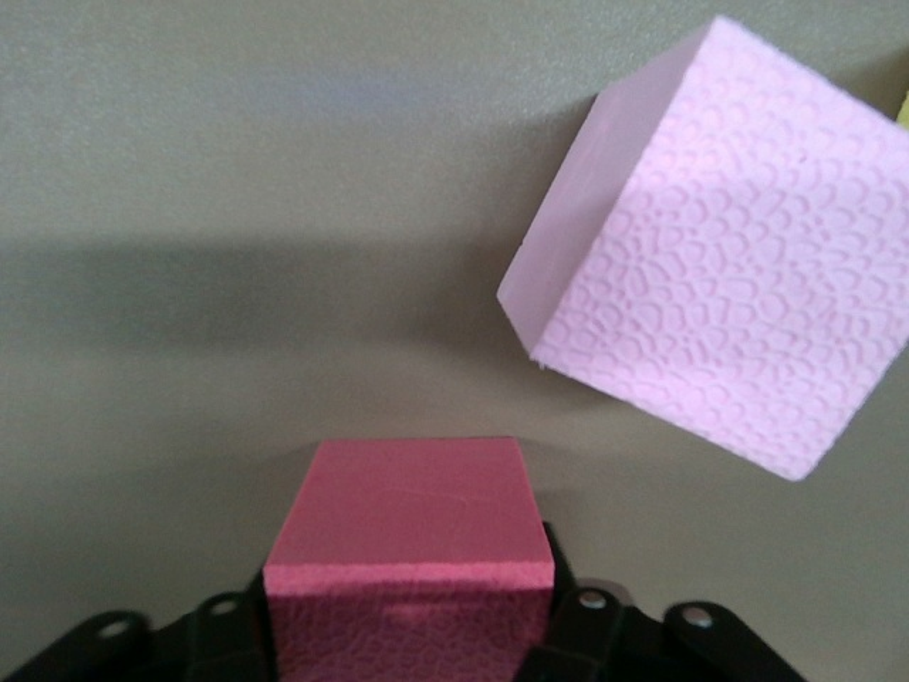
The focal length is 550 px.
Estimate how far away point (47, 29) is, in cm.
13.2
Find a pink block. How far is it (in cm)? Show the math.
Pixel: (708, 270)
Edges: (652, 413), (823, 79)
Apparent size = √((823 − 652)² + (413 − 79)²) = 375 px
Real size ≈ 5.9 cm
Distance from the camera = focal length × real size ÷ apparent size = 550 × 5.9 ÷ 375 = 8.7 cm
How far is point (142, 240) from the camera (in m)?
0.147
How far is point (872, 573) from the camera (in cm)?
18.7
